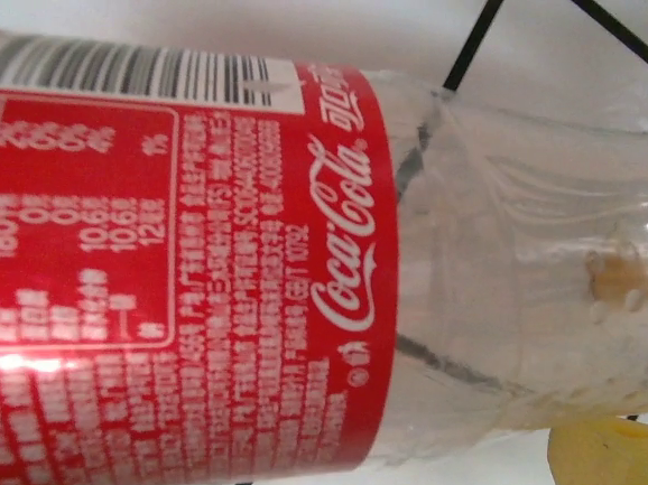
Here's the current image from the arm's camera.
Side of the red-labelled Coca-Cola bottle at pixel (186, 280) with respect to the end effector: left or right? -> Left
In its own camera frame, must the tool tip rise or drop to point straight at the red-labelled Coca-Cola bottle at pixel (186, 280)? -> Up
